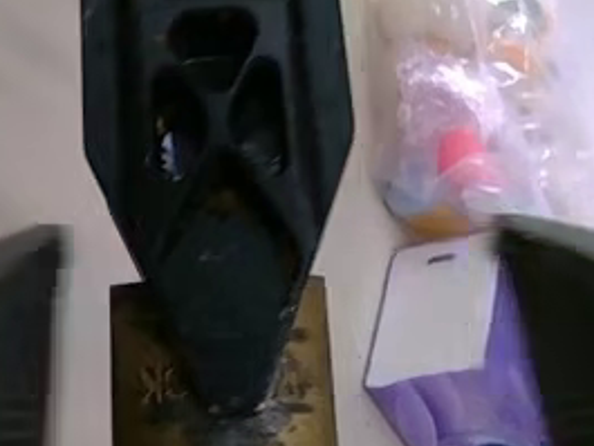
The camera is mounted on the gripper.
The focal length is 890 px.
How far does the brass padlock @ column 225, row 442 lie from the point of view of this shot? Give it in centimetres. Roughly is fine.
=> 10
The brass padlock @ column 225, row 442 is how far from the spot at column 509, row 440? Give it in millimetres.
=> 316
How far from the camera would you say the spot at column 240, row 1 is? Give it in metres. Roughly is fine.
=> 0.10
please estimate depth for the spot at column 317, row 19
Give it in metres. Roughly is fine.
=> 0.10
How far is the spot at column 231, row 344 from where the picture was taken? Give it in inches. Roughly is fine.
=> 4
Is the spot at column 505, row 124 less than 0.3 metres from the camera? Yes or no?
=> no
